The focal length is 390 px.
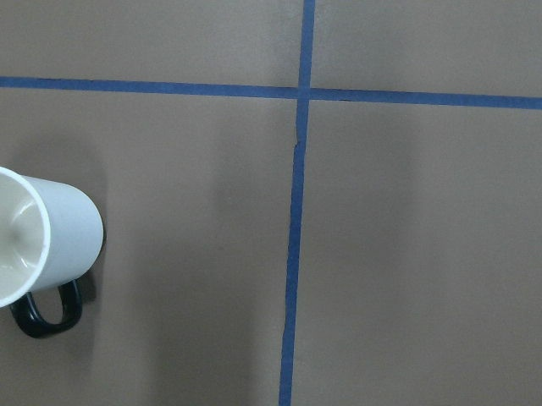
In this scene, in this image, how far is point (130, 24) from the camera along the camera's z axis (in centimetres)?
35.3

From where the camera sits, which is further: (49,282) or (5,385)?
(5,385)

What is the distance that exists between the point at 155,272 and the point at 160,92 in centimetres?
16.0

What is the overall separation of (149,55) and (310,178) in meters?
0.182

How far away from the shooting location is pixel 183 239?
34.1cm

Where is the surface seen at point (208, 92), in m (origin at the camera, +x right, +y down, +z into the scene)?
(-0.055, -0.097, 0.346)

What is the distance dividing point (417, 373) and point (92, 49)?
1.316ft

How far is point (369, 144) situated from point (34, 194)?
0.858 feet

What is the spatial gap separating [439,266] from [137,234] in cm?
26.1

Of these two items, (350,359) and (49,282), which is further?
(350,359)

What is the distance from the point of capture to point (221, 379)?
0.334 meters

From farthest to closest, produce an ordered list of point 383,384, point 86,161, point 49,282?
point 86,161
point 383,384
point 49,282

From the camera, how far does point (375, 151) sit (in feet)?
1.109

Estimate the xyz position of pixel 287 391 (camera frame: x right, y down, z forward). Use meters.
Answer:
(0.014, 0.161, 0.331)

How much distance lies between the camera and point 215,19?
35.0 cm

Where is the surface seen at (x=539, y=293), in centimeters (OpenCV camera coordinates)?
(22.5, 7.8, 32.6)

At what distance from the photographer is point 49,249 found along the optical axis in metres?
0.267

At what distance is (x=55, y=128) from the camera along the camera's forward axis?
1.152 ft

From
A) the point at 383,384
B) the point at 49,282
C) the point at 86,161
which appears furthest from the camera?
the point at 86,161

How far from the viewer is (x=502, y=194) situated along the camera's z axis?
33.2cm

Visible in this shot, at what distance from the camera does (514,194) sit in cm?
33.1

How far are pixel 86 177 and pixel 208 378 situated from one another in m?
0.206
